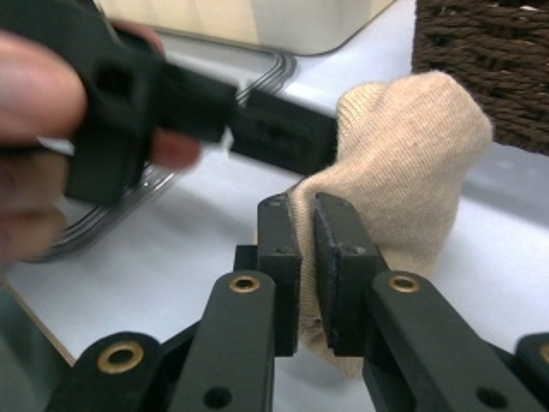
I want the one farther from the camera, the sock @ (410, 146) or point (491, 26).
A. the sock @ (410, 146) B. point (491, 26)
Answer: B.
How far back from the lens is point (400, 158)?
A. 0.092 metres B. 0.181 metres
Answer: A.
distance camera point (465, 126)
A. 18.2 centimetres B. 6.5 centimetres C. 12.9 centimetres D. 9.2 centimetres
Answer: D.
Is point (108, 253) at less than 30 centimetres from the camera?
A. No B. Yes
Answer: B.
